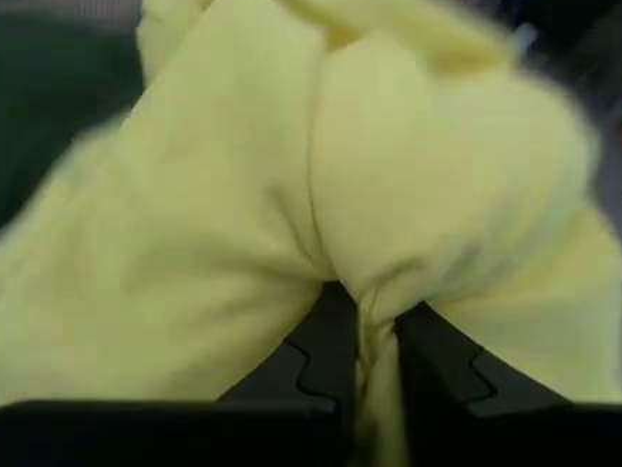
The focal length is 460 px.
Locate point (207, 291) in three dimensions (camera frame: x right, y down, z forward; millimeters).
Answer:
(-21, 12, 96)

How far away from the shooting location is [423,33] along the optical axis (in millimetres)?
119

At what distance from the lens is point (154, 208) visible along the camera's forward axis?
3.84 inches

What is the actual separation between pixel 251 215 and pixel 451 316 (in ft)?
0.150

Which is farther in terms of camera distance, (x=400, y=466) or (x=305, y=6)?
(x=305, y=6)

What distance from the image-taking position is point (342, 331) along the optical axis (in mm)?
81

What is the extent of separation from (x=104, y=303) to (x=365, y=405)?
0.058m

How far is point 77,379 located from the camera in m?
0.097

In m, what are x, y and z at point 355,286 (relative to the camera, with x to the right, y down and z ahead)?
(0.008, 0.010, 0.087)

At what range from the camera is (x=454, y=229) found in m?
0.086

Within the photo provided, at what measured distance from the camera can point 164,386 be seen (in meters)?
0.094

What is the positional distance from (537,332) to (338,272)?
0.152 feet

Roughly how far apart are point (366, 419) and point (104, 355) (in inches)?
2.18

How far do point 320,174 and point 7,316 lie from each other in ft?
0.239

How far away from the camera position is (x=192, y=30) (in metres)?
0.108

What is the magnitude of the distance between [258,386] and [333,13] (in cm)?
9.2

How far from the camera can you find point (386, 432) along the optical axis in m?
0.078

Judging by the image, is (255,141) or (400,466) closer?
(400,466)

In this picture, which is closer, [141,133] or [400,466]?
[400,466]

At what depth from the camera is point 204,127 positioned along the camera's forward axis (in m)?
0.101

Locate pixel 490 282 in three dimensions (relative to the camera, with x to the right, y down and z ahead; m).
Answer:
(0.036, 0.010, 0.093)
